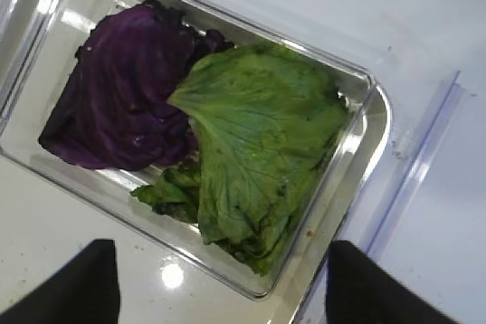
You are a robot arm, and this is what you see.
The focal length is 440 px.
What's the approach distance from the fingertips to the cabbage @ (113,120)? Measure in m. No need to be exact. Around 0.16 m forward.
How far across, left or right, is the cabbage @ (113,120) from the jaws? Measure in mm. Maybe 66 mm to the left.
